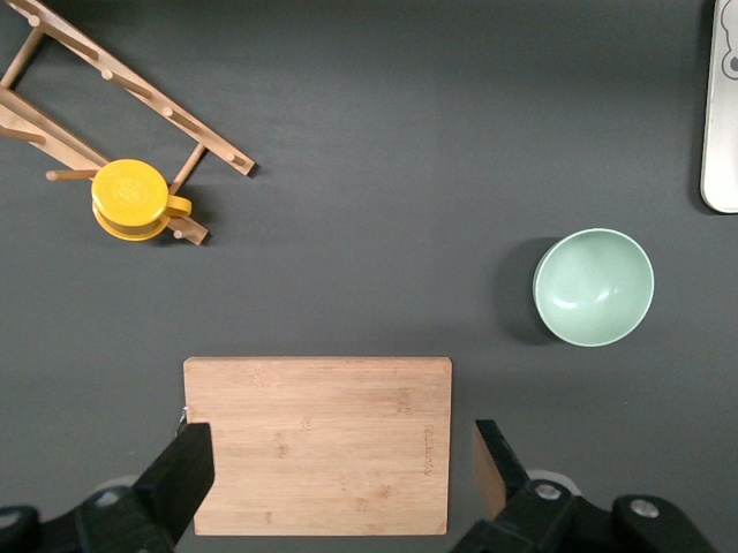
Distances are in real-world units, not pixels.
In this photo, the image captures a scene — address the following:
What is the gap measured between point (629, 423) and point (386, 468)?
0.321 meters

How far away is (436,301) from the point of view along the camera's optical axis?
1.822ft

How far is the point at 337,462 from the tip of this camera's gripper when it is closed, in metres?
0.440

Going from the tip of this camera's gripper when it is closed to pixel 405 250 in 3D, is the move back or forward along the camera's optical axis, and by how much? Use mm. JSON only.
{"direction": "forward", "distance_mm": 383}

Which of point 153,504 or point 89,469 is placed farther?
point 89,469

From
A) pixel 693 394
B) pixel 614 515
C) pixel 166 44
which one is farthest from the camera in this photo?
pixel 693 394

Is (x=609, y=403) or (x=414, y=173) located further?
(x=609, y=403)

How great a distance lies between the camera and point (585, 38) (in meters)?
0.517

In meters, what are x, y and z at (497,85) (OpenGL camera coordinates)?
(0.147, 0.231, -0.523)

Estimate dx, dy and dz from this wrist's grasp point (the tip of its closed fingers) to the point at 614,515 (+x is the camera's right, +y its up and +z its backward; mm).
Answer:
(65, 9, 64)

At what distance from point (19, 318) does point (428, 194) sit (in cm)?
53.1

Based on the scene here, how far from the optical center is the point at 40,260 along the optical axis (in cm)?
54.4

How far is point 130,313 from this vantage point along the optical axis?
554mm

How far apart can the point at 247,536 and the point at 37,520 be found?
1.870ft

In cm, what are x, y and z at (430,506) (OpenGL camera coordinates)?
(7.6, -29.4, -58.0)

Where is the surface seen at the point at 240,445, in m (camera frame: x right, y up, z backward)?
(-0.168, -0.209, -0.566)

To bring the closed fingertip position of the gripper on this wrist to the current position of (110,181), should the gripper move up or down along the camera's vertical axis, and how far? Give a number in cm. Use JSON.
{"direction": "up", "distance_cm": 15.8}

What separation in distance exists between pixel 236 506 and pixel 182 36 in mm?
582

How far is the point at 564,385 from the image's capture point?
571 mm

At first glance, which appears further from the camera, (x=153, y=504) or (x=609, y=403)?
(x=609, y=403)

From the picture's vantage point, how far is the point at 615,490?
0.590 meters

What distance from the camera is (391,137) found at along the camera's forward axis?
0.530 m

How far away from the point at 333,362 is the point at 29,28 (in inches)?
20.57

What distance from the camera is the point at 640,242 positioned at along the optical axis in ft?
1.799

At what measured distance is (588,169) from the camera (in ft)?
1.761

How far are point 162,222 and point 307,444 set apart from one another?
1.043 feet

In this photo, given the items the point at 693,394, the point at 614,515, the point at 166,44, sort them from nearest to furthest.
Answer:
the point at 614,515 → the point at 166,44 → the point at 693,394
